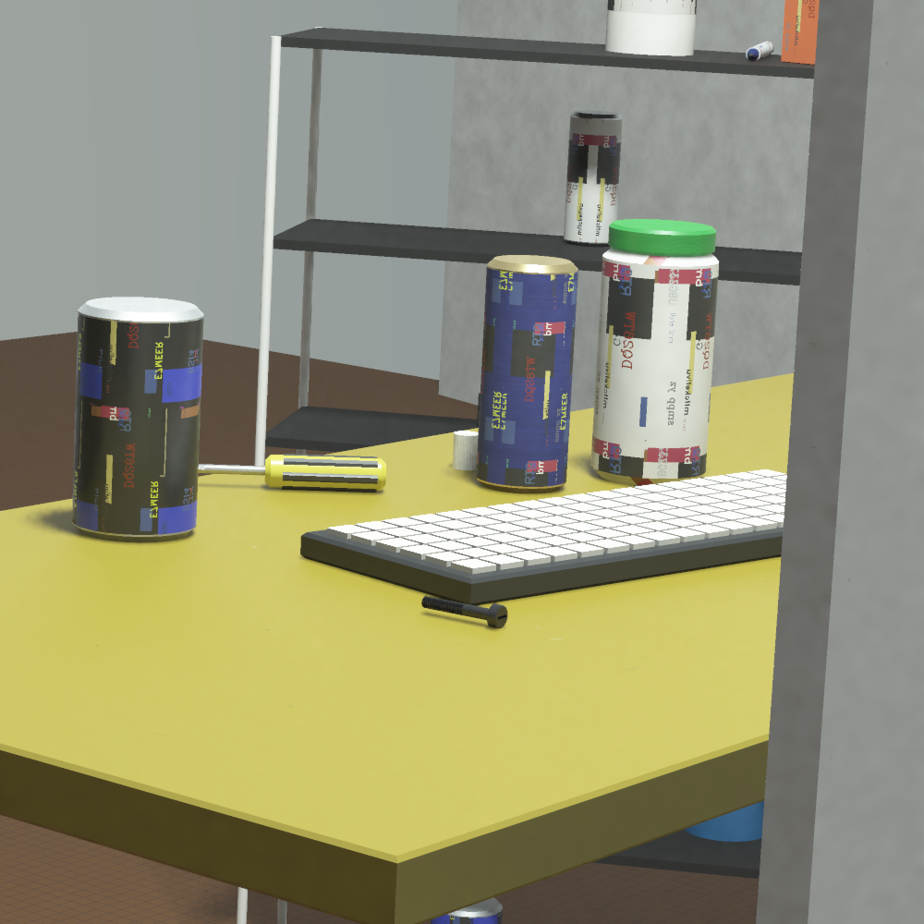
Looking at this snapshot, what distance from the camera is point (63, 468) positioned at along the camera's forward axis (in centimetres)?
631.4

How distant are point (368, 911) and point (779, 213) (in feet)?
17.236

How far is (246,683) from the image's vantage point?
1.462 meters

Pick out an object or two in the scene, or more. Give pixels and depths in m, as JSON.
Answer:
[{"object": "can", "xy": [137, 419], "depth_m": 1.724}, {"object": "jar", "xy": [654, 352], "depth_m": 1.947}]

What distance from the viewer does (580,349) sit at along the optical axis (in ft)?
22.796

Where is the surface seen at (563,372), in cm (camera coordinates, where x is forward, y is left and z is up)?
(191.8, -5.9, 5.2)

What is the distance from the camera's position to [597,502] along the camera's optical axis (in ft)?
5.982

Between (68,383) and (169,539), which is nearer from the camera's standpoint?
(169,539)

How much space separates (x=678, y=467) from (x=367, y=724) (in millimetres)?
595

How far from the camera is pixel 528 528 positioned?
1.746 metres

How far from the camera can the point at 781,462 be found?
206.9 cm

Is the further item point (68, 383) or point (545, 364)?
point (68, 383)

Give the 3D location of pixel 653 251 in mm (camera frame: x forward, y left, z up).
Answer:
(1940, -112, 123)

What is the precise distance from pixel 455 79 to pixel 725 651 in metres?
5.764

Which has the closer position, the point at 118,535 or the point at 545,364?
the point at 118,535

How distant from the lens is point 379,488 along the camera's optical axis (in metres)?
1.903

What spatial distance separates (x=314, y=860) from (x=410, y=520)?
1.694 feet

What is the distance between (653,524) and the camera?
177.0 cm
